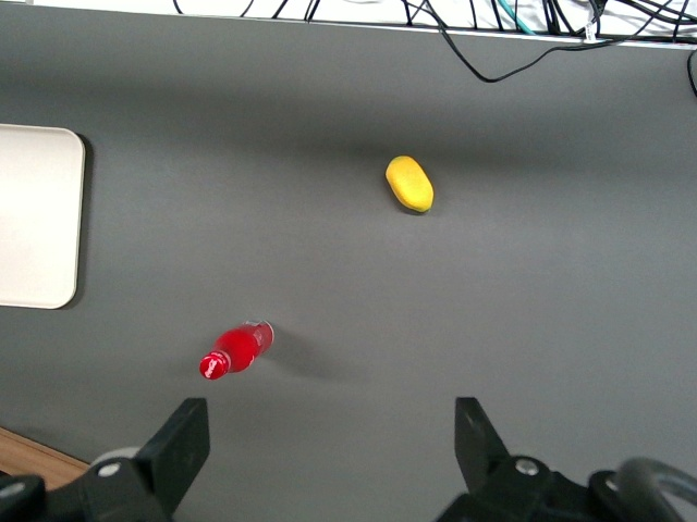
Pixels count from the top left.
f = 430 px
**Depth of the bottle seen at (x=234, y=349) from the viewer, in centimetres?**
51.5cm.

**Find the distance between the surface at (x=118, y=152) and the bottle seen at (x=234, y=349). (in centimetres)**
36.2cm.

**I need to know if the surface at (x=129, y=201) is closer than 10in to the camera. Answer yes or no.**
No.

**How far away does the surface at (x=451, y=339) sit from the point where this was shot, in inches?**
25.1in.

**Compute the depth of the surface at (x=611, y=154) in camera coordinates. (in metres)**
0.628m.

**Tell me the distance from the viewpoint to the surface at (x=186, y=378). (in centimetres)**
65.2cm.

